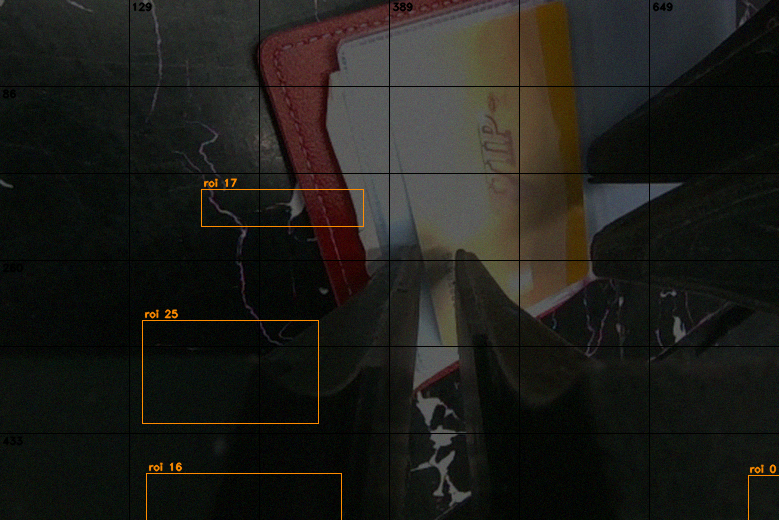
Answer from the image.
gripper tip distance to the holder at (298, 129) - 4.8 centimeters
